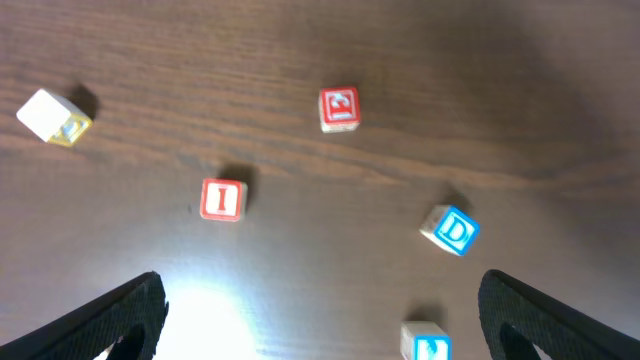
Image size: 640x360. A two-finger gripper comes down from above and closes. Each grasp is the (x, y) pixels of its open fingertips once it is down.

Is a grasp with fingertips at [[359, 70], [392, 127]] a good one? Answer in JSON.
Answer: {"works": false, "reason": "misses"}

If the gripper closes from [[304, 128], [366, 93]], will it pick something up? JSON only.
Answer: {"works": true}

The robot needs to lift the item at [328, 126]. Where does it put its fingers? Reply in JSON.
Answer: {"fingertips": [[308, 115], [366, 112]]}

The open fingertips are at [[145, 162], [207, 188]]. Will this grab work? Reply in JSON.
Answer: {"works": false, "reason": "finger_hits_object"}

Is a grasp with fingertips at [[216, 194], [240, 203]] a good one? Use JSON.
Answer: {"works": false, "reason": "too_narrow"}

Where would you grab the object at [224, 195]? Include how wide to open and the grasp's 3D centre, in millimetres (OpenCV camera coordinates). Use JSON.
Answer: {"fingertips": [[198, 198], [258, 201]], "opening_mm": 51, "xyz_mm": [-76, 18, 279]}

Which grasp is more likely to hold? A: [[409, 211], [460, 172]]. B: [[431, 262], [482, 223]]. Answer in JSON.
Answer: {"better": "B", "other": "slips"}

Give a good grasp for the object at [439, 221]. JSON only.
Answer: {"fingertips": [[413, 211], [468, 254]]}

